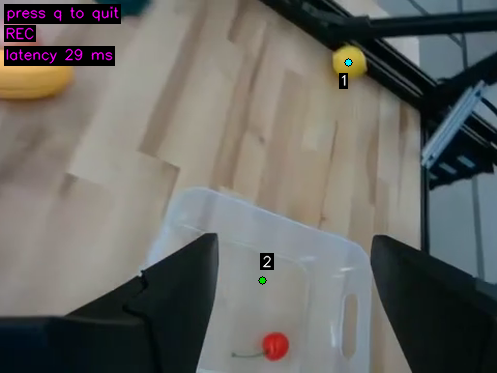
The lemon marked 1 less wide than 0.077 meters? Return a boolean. True
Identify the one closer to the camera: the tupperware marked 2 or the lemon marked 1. tupperware
